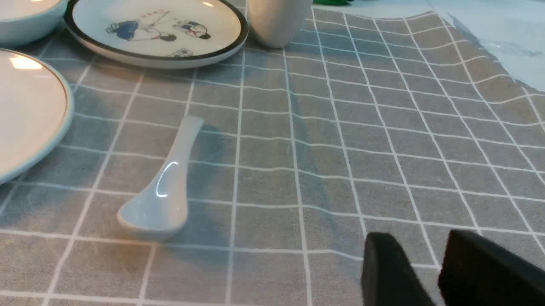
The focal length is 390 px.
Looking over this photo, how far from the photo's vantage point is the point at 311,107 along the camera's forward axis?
1.288 ft

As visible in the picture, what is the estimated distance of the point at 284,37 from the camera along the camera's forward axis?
0.457 metres

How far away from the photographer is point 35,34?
37.4cm

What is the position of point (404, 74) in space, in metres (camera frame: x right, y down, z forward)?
(0.155, -0.107, 0.482)

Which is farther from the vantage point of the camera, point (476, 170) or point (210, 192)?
point (476, 170)

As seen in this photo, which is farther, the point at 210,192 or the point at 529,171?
the point at 529,171

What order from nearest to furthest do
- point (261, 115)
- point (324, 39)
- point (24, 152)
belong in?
point (24, 152) < point (261, 115) < point (324, 39)

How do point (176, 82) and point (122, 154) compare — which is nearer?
point (122, 154)

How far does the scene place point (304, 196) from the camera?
30.1cm

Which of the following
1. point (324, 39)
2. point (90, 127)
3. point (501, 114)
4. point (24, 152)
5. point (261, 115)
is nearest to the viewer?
point (24, 152)

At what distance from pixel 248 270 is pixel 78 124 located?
7.34 inches

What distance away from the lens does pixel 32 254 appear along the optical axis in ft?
0.746

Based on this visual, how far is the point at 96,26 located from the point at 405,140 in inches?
13.52

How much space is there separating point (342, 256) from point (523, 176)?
226 mm

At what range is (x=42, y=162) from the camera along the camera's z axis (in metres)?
0.279

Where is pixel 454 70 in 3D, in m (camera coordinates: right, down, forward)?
(0.229, -0.119, 0.512)

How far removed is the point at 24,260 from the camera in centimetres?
22.4

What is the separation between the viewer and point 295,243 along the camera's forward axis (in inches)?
10.53

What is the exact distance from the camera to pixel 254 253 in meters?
0.256

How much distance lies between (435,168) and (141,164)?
257 millimetres

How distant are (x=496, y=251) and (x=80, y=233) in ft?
0.765

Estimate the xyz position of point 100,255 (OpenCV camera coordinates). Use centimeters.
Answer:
(-10.9, 5.8, 23.6)

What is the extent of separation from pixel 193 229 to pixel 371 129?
208mm
